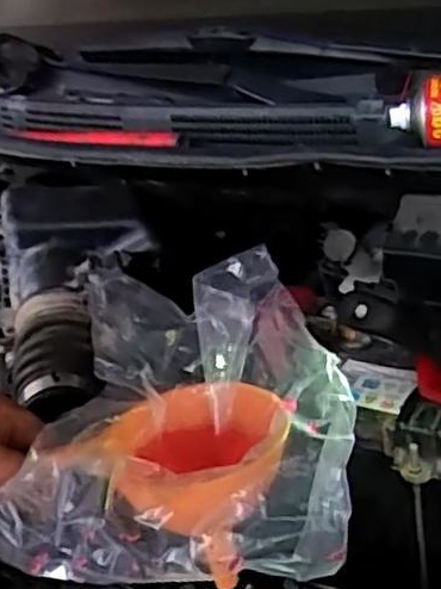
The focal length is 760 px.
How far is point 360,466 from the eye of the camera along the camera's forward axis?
0.57 metres

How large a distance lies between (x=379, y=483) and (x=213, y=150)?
35.6cm

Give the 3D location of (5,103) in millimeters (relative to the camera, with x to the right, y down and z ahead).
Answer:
(-266, -238, 955)

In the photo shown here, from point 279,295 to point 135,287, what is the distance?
0.09 metres

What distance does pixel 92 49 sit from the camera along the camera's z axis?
0.99m

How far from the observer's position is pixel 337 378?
0.41 meters

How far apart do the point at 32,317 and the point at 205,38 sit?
42.2 cm

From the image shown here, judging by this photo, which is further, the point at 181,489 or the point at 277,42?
the point at 277,42

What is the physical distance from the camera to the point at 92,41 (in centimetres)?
100.0

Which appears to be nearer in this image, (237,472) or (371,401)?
(237,472)

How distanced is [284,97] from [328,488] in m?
0.49

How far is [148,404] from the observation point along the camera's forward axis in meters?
0.48

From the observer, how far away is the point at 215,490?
0.39 metres

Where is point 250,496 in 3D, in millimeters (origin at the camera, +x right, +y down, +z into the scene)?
(16, 103, 387)

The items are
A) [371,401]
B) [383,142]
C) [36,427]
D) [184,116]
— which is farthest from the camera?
[184,116]

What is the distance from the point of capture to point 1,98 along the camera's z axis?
3.163 feet

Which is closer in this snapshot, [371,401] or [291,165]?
[371,401]

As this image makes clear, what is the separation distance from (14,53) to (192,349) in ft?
2.12

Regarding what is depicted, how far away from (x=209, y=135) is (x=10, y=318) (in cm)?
26.4

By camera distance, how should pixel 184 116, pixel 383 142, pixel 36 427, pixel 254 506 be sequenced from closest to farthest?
pixel 254 506 < pixel 36 427 < pixel 383 142 < pixel 184 116

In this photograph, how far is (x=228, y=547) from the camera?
14.90 inches

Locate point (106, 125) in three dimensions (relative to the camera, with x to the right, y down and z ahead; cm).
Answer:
(-12.5, -18.6, 84.0)

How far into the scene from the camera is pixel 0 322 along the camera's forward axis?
2.404 feet
